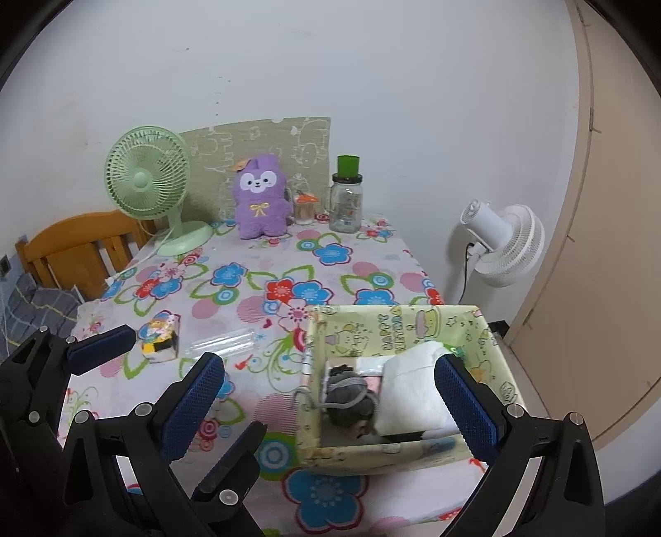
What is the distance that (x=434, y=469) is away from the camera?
0.663 feet

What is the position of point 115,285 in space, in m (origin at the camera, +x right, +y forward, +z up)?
(-0.508, 0.448, -0.006)

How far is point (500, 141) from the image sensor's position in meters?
0.63

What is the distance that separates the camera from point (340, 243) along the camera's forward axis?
0.59m

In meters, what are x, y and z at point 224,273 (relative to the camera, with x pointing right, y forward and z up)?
(-0.213, 0.490, 0.019)

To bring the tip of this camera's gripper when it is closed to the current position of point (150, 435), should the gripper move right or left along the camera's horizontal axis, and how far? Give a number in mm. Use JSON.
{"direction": "left", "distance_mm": 57}

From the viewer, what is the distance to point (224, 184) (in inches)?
25.70

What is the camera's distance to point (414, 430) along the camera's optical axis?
7.35 inches

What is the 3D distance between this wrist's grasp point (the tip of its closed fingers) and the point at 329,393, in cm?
13.1

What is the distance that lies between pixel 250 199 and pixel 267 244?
0.12 metres

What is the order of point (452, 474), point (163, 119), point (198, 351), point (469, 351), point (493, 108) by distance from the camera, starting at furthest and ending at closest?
point (493, 108) > point (163, 119) > point (198, 351) > point (469, 351) > point (452, 474)

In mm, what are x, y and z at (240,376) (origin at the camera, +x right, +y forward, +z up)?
(-115, 304, -123)

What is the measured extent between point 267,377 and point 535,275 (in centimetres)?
134.3

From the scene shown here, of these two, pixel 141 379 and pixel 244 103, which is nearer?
pixel 141 379

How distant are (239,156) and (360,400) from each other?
66.6 cm

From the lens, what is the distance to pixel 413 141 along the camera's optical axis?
2.085ft

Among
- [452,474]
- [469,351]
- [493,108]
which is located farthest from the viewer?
[493,108]

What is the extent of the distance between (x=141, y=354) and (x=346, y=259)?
43.4cm

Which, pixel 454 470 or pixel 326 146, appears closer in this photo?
pixel 454 470

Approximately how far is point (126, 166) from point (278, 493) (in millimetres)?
619

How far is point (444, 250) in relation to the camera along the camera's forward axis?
0.88m

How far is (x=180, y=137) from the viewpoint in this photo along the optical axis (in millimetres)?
394

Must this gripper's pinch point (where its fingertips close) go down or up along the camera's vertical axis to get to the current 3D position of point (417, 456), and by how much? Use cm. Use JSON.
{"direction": "down", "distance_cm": 8.8}

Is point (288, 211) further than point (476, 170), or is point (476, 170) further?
point (476, 170)

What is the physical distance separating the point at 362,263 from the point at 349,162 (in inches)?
9.37

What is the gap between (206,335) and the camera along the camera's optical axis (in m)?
0.36

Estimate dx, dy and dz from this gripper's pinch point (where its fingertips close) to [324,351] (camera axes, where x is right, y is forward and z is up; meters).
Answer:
(-0.005, 0.162, -0.043)
